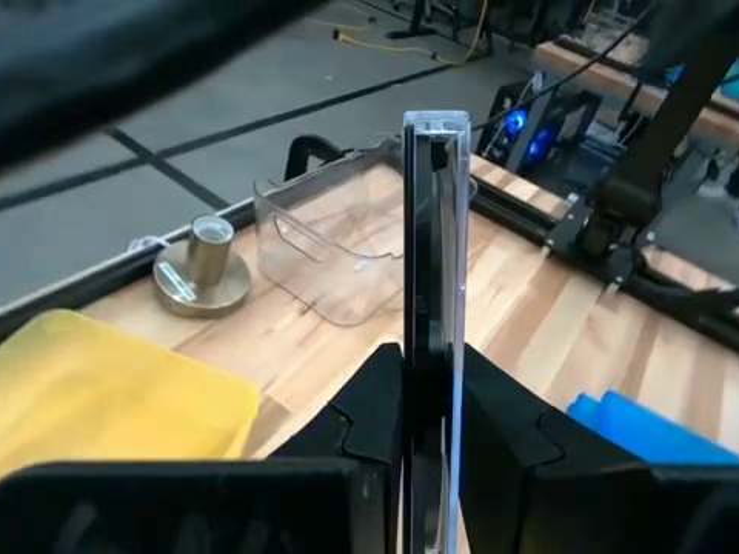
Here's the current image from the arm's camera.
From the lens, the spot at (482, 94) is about 146 inches away.
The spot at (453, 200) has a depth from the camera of 3 inches.
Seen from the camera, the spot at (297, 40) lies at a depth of 147 inches.
